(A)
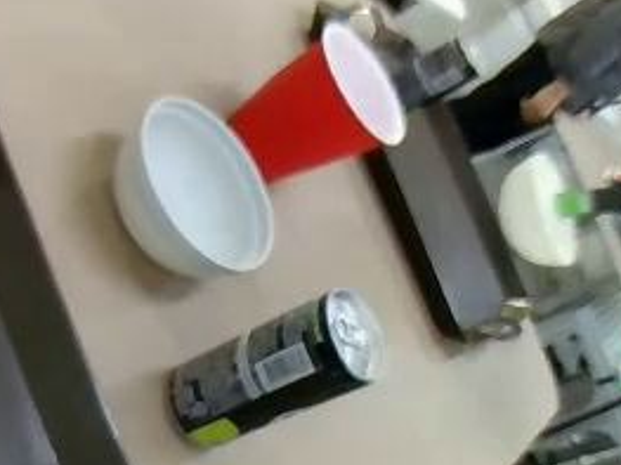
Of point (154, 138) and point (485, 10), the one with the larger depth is point (485, 10).
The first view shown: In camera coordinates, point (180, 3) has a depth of 69.7 centimeters.
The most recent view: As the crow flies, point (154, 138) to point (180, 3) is 21.5 centimeters.
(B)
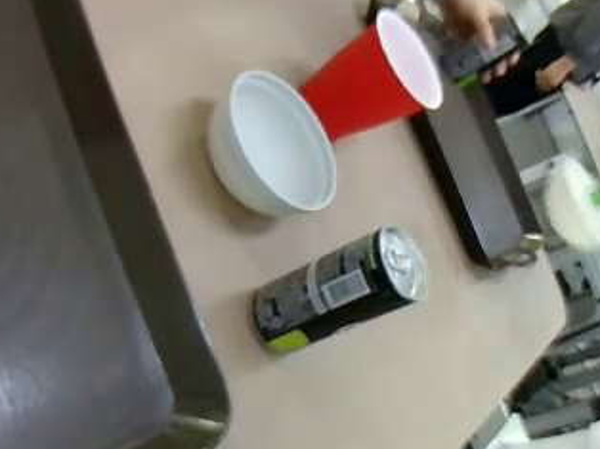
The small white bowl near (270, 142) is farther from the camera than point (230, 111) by 7.3 centimeters.
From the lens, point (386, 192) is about 73.3 centimeters away.
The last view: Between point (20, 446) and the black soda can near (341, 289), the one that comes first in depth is point (20, 446).
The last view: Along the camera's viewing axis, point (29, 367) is 33.5 centimeters out.
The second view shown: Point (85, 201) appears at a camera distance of 41.0 centimeters.
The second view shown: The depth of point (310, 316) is 44.0 centimeters.
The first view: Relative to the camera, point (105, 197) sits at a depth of 50.6 centimeters.
